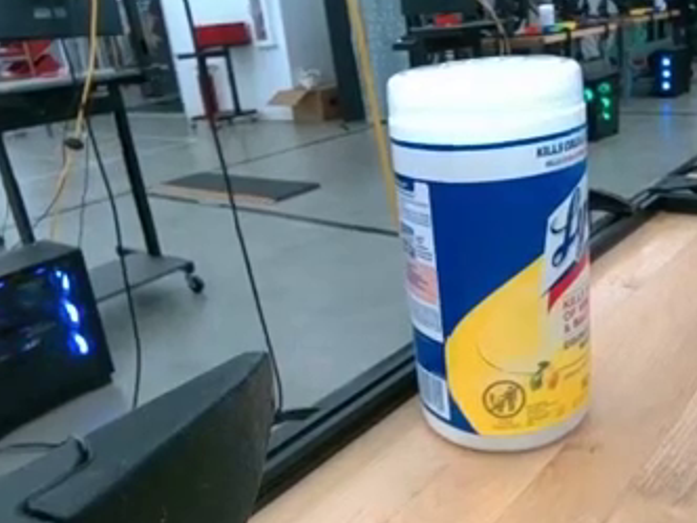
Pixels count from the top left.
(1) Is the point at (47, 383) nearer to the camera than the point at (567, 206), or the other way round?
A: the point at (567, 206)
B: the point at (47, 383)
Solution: A: the point at (567, 206)
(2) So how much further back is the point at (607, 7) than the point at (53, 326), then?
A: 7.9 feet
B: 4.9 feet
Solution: A: 7.9 feet
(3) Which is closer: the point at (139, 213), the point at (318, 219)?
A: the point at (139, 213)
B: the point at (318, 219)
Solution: A: the point at (139, 213)
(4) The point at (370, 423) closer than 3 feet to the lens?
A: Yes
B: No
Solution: A: Yes
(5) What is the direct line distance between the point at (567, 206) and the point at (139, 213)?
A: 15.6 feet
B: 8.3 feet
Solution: B: 8.3 feet
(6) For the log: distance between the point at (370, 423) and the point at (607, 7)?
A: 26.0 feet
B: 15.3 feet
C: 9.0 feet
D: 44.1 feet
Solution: B: 15.3 feet
